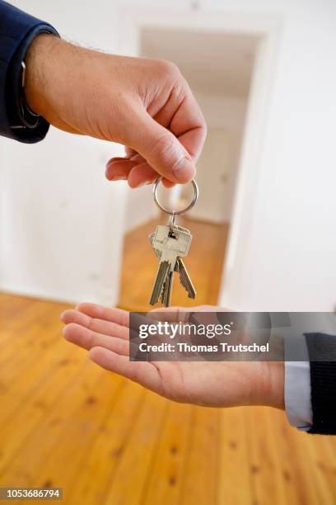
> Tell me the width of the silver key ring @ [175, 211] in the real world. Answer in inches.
About 1.1 in.
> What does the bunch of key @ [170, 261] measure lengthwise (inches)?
About 2.3 in.
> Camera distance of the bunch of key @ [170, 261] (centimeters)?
About 26.0 cm.
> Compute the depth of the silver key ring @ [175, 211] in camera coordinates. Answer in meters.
About 0.251 m.
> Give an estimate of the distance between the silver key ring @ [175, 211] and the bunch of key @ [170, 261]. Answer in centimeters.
About 3.6 cm.
